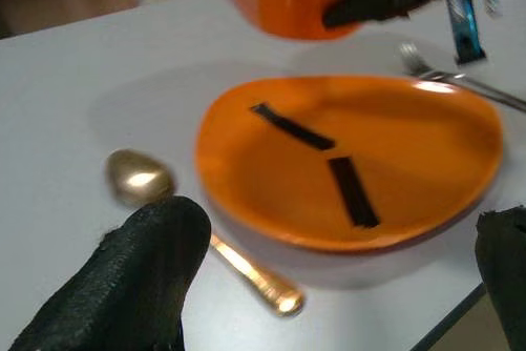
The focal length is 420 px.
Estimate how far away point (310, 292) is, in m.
0.228
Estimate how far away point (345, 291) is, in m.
0.227
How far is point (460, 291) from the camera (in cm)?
22.3
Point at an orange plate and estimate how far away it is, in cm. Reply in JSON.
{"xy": [257, 164], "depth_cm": 30.9}
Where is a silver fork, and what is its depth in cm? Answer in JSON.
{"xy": [417, 66], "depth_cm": 41.7}
